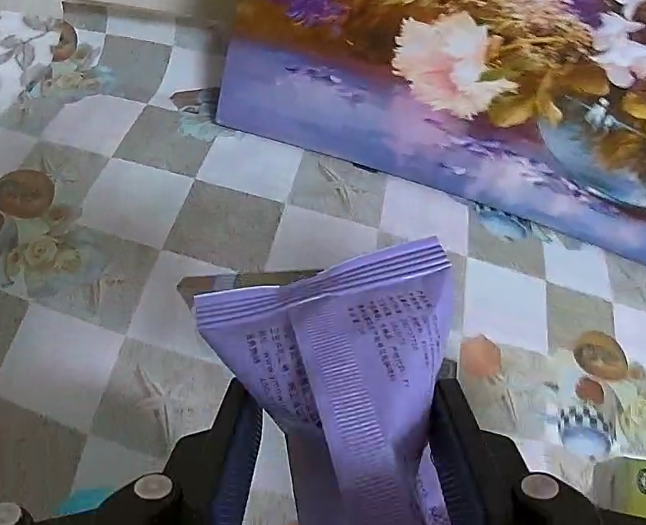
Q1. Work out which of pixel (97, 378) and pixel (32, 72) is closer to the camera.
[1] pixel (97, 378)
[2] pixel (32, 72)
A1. 1

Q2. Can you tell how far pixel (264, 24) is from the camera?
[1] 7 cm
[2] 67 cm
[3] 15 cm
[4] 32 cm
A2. 4

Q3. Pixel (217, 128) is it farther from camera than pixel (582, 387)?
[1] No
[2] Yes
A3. 2

